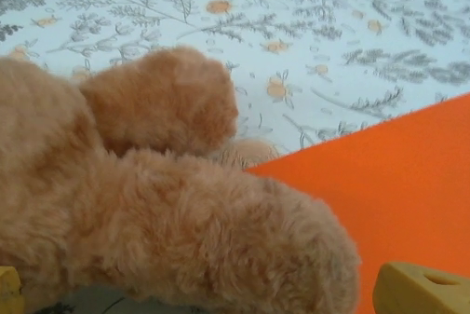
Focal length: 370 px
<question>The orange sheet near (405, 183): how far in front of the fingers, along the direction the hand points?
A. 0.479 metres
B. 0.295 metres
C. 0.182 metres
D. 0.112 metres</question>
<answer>D</answer>
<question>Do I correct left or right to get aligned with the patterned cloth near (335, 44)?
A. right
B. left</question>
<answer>A</answer>
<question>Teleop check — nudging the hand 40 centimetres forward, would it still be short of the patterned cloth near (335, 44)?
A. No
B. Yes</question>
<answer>A</answer>
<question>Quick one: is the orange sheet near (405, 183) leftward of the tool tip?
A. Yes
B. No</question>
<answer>B</answer>
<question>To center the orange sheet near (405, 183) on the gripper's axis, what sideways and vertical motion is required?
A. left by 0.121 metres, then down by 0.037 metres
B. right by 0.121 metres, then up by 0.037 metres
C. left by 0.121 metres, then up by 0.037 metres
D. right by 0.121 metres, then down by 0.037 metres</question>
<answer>D</answer>
